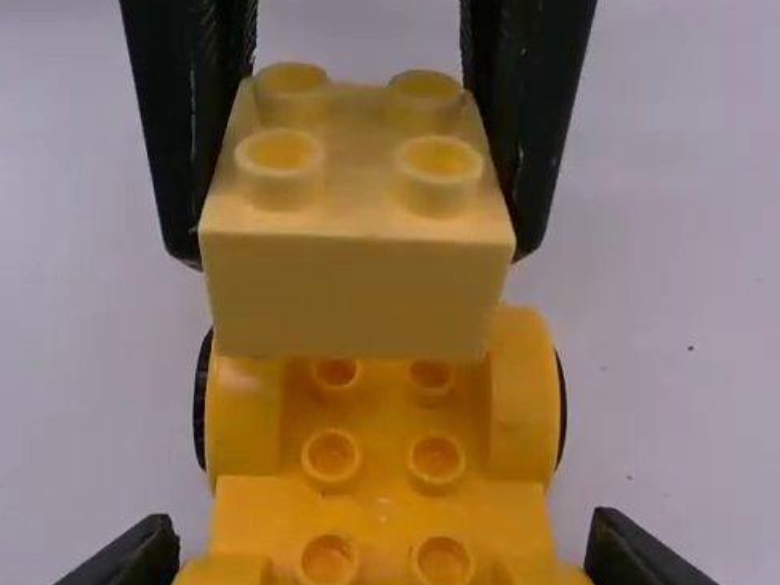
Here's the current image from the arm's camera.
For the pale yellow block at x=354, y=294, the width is 3.4 cm.
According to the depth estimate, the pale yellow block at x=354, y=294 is 7.5 cm from the camera.
